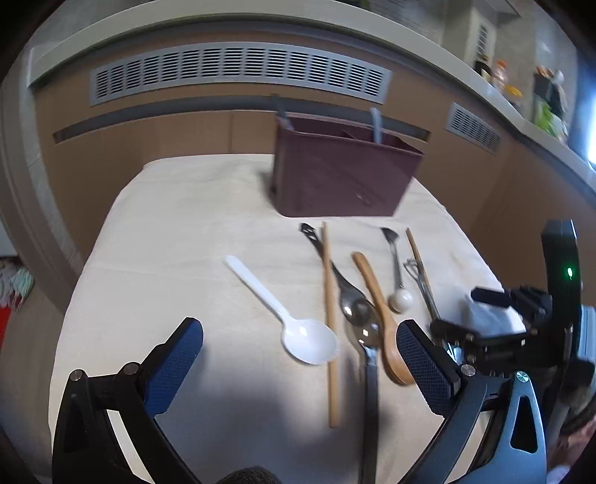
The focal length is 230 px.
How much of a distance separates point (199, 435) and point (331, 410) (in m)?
0.089

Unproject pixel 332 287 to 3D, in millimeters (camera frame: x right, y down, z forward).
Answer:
(29, 32, 201)

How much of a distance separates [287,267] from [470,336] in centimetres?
17.4

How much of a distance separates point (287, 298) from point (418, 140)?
0.483 meters

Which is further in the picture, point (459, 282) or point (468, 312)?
point (459, 282)

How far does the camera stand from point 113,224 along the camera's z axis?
0.711 feet

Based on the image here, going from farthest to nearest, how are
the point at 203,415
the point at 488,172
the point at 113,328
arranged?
the point at 488,172
the point at 113,328
the point at 203,415

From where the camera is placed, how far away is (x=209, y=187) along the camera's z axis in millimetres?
294

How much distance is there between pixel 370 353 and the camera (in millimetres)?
159

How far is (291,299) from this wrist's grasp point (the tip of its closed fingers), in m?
0.059

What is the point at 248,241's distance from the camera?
0.753ft

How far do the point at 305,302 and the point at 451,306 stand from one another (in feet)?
0.532

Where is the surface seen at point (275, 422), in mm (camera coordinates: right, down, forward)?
(-15, 109, 116)

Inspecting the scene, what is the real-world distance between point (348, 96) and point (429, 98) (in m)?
0.199

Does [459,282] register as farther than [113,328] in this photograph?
Yes

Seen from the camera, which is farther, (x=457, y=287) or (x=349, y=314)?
(x=457, y=287)

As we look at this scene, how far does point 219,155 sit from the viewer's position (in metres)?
0.378

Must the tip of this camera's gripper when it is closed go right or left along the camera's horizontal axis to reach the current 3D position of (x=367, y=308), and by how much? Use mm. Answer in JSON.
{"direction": "right", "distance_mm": 59}

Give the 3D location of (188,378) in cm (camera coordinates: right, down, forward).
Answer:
(-7.6, 8.7, 12.6)

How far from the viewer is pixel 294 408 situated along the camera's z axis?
12.5 centimetres

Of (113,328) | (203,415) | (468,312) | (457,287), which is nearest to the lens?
(203,415)

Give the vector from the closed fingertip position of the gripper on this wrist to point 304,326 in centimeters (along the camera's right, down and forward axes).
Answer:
(0.4, 2.3, 4.0)

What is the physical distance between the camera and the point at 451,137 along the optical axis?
17.12 inches

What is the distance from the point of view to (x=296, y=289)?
0.644ft

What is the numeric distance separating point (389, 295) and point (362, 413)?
0.114 m

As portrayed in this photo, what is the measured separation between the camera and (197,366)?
0.134 meters

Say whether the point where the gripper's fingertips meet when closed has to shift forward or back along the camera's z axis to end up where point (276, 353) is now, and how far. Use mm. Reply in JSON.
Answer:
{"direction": "forward", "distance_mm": 22}
